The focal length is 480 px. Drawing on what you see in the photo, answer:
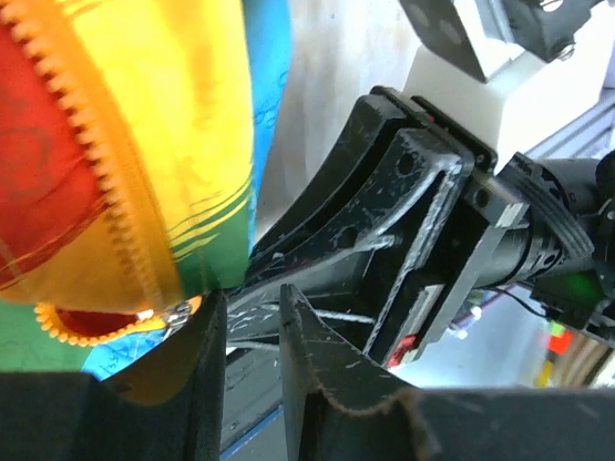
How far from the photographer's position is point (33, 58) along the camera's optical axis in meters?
0.081

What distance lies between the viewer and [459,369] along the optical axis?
538 millimetres

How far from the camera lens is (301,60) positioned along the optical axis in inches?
8.81

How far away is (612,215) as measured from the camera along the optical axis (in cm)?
20.5

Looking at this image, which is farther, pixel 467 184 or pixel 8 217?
pixel 467 184

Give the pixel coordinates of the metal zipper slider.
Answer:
[176, 318]

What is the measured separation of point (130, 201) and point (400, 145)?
10.2 centimetres

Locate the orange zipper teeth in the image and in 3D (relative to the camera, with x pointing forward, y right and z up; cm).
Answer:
[99,156], at (9.2, -4.2, 1.5)

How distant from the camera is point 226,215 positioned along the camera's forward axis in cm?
12.2

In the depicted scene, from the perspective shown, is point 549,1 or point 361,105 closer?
point 549,1

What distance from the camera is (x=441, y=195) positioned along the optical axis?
16.8cm

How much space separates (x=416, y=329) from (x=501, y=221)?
0.198 feet

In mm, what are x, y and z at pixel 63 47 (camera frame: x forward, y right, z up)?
(82, -44, 33)

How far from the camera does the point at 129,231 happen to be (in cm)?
10.3

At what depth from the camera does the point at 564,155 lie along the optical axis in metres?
0.516

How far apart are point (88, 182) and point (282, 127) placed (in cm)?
14.3

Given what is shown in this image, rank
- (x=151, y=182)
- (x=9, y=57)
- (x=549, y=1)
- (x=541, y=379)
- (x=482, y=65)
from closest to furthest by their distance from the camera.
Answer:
1. (x=9, y=57)
2. (x=151, y=182)
3. (x=549, y=1)
4. (x=482, y=65)
5. (x=541, y=379)

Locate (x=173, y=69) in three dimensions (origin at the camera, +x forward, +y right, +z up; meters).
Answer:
(0.095, -0.027, 0.033)

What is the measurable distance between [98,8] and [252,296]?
123 mm
